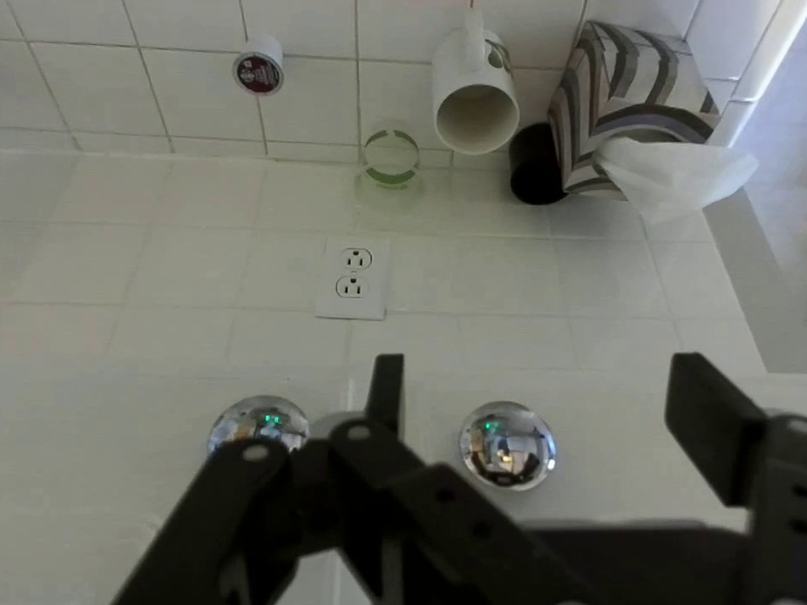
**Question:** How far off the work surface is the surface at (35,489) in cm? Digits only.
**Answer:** 52.4

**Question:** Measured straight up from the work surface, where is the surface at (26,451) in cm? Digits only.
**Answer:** 51.2

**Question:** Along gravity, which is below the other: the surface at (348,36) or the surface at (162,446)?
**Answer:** surface at (348,36)

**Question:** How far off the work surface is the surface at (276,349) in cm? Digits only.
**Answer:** 26.9

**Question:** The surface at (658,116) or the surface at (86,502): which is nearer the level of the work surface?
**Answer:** surface at (658,116)

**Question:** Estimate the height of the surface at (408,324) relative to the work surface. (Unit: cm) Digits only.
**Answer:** 23.7

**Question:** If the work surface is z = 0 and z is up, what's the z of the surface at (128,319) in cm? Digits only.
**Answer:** 23.9

